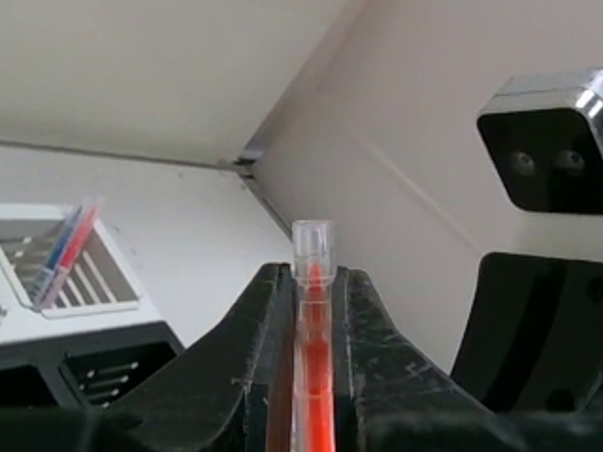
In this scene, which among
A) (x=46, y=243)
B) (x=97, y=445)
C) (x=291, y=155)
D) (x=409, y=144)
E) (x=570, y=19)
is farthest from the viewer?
(x=291, y=155)

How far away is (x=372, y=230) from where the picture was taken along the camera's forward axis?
979 millimetres

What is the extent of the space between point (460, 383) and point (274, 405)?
0.435 ft

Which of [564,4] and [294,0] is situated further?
[294,0]

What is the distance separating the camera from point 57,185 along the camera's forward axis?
0.76 meters

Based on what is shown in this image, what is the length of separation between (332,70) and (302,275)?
918 millimetres

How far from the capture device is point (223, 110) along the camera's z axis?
3.094 ft

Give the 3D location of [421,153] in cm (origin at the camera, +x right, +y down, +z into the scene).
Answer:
(15.4, -9.3, 93.6)

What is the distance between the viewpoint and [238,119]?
3.195 feet

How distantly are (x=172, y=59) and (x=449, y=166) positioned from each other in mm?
357

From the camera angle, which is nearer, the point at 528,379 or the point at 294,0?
the point at 528,379

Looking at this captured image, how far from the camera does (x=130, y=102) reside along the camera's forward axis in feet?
2.76

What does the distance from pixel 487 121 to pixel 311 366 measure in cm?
13.5

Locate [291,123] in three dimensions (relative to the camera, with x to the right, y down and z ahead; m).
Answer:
(-0.014, -0.150, 1.074)

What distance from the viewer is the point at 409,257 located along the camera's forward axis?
37.14 inches

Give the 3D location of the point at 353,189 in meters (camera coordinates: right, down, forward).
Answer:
(0.071, -0.050, 1.001)

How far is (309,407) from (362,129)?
89.3 centimetres

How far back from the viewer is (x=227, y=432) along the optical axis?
0.07 meters

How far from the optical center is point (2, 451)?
0.03 metres

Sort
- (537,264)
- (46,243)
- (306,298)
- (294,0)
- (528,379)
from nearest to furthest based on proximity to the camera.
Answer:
(306,298) < (528,379) < (537,264) < (46,243) < (294,0)

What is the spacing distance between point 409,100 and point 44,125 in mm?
443

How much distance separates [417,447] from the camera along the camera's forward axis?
3.3 cm

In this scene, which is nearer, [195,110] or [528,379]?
[528,379]
